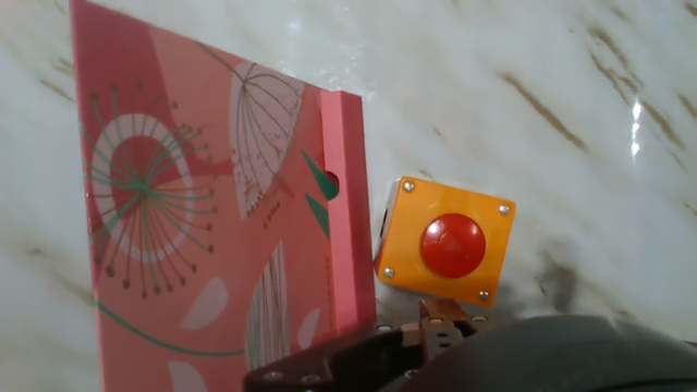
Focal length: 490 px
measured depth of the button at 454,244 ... 0.303m
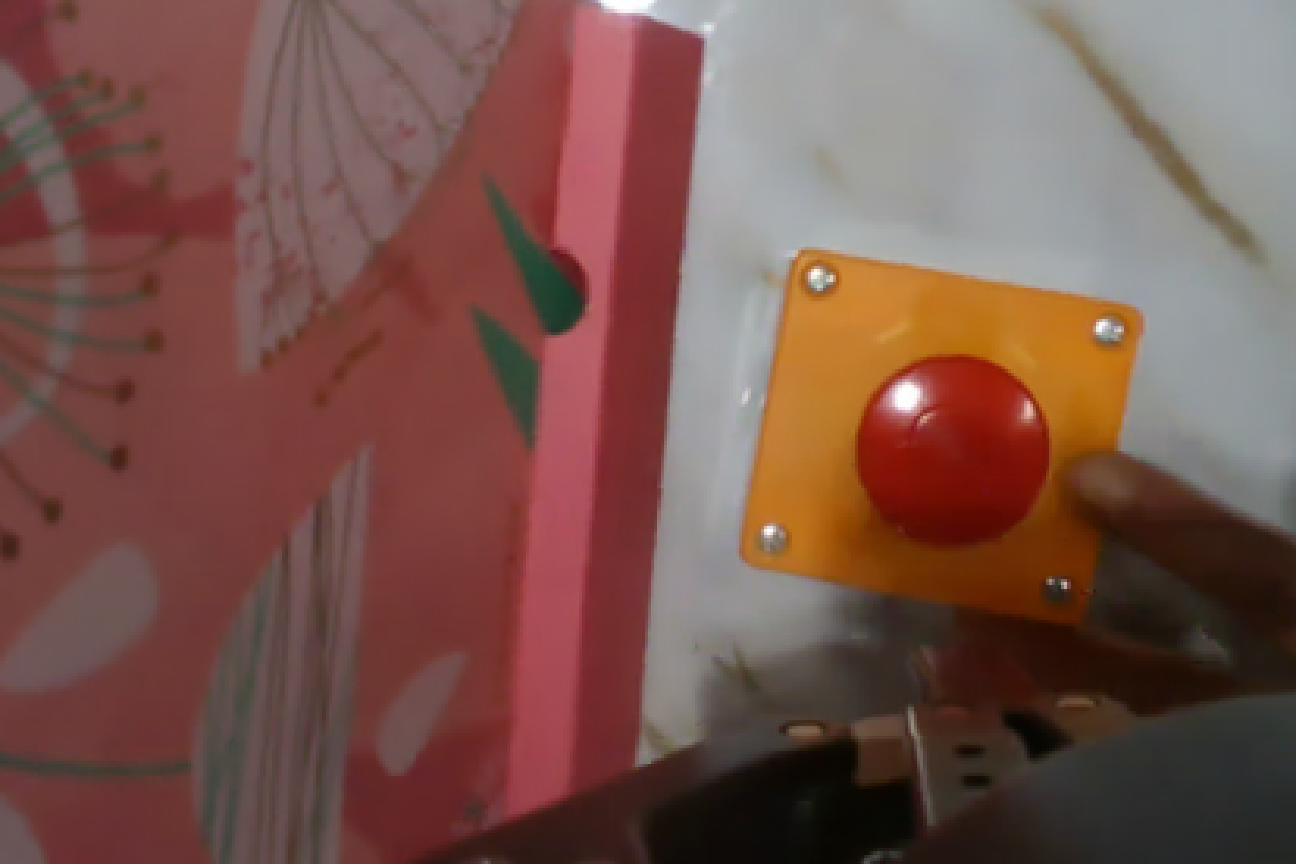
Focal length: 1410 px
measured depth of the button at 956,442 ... 0.357m
